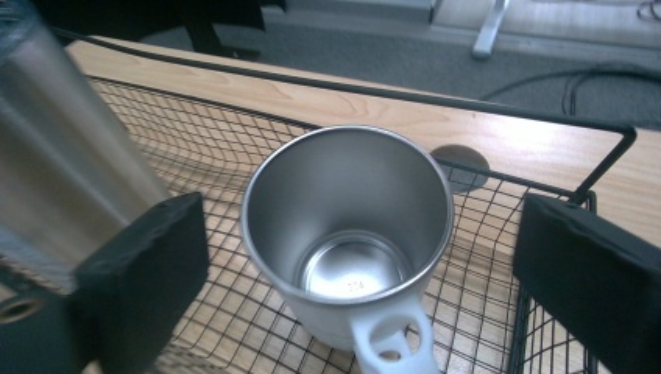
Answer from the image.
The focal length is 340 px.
> What's the depth to the empty steel cup at [351, 194], in m?
0.194 meters
> the camera and the tall steel canister at [55, 139] less than 0.3 meters apart? True or false?
True
> between the point at [189, 335] and the point at [325, 52] which is further from camera
The point at [325, 52]
> Does the camera see the point at [30, 195] at a greater distance than the point at [576, 22]? True or false?
False
> Which is the closer of the two, the point at [95, 165] or the point at [214, 91]?
The point at [95, 165]
